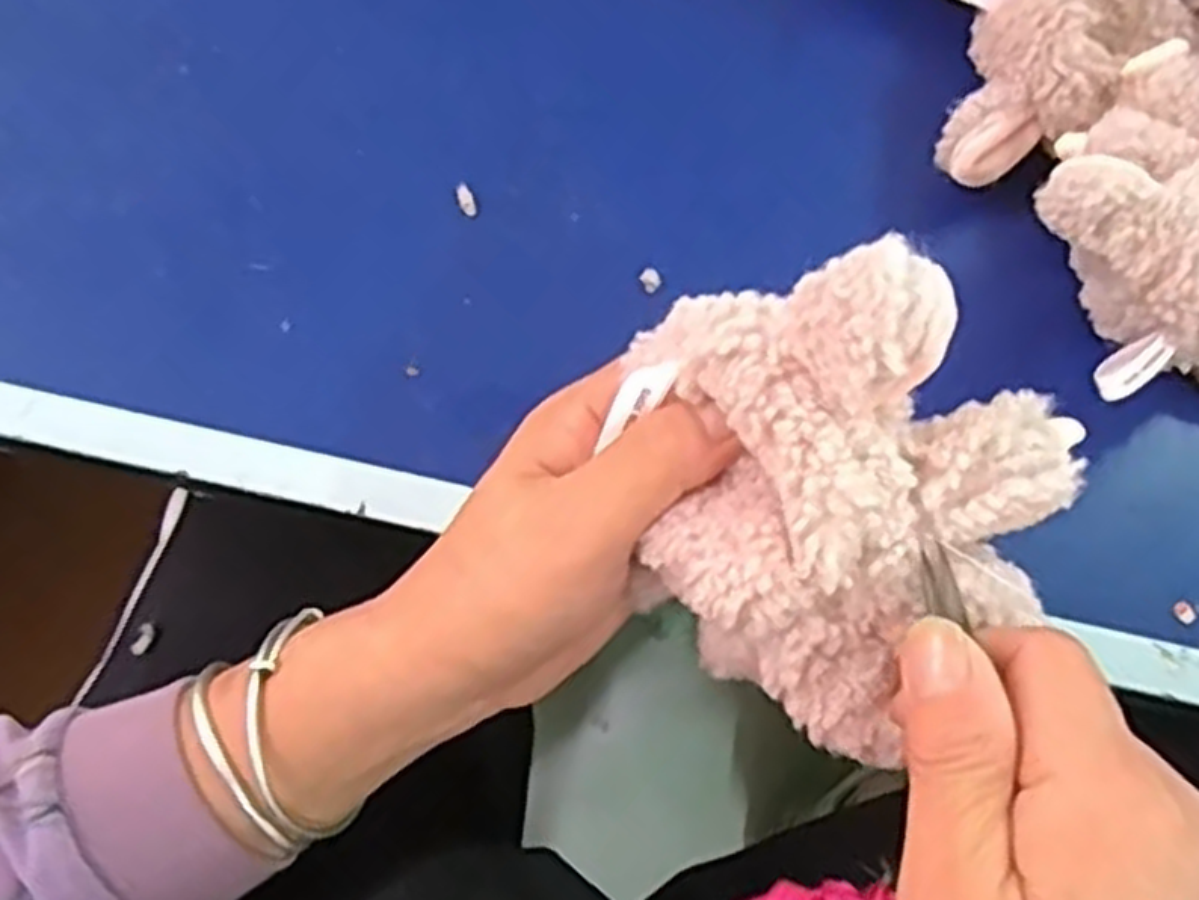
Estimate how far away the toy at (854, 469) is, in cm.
25.8
